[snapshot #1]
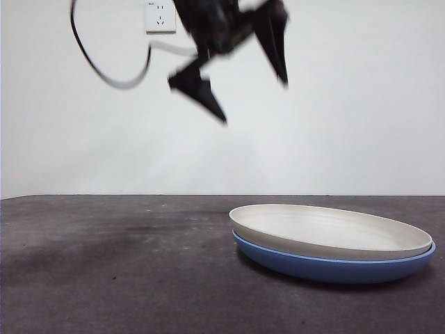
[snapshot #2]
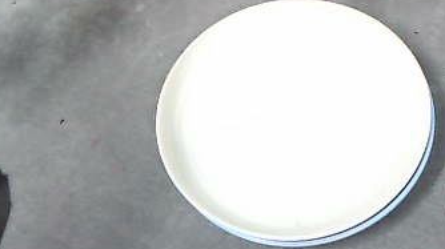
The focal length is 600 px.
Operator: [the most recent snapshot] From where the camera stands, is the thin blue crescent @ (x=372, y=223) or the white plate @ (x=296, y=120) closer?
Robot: the thin blue crescent
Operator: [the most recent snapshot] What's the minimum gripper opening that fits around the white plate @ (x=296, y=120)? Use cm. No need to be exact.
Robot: 20 cm
